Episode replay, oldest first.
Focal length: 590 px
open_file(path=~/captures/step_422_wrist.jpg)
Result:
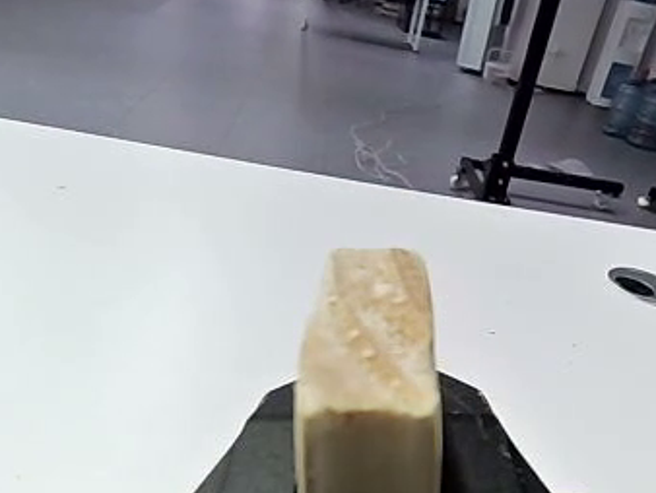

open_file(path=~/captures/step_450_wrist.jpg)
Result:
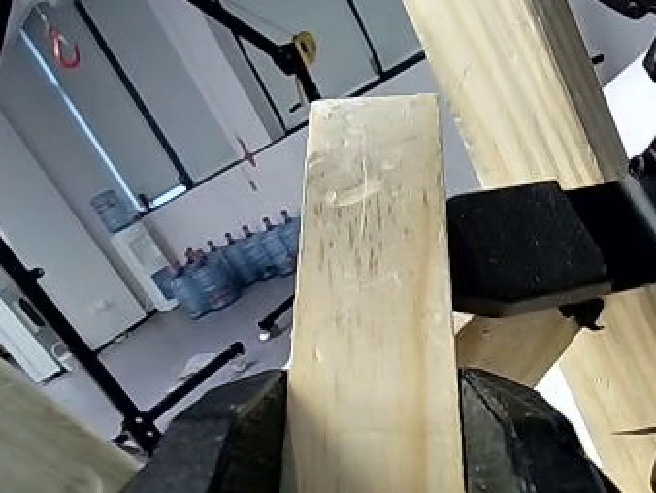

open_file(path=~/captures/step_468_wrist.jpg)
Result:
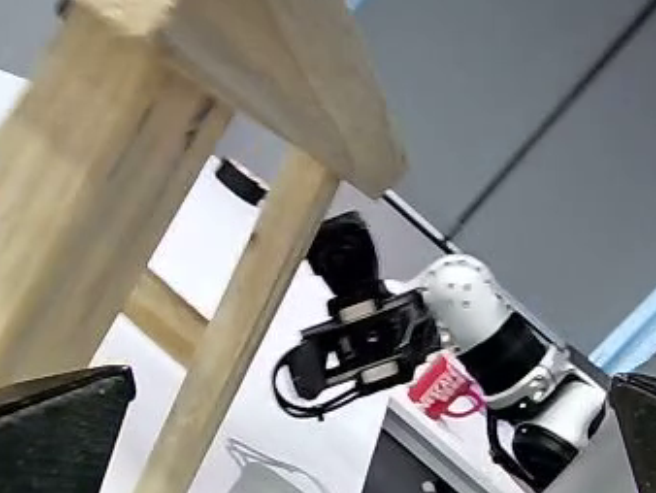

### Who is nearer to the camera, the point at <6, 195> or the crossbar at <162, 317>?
The point at <6, 195>.

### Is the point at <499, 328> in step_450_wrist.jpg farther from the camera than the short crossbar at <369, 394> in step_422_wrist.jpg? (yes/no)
Yes.

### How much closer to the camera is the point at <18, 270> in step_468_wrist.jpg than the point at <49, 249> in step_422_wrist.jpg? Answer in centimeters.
22.1 centimetres.

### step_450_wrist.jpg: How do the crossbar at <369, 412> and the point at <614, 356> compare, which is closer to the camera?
The crossbar at <369, 412>.

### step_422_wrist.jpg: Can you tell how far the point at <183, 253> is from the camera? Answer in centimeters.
~37.5 centimetres.

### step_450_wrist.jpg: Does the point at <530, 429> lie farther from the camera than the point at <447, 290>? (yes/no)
No.

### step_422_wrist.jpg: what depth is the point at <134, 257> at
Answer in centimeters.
~36.5 centimetres.

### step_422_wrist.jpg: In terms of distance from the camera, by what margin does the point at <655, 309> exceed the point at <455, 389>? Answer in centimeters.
~31.6 centimetres.

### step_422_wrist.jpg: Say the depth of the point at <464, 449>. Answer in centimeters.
~6.7 centimetres.

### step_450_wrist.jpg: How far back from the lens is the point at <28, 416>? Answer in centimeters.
~8.2 centimetres.

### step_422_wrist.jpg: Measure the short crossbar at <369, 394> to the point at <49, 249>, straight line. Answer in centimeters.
~34.3 centimetres.

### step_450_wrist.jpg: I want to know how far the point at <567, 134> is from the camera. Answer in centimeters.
~14.5 centimetres.

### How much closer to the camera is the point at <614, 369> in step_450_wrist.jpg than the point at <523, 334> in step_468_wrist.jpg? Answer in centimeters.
26.3 centimetres.

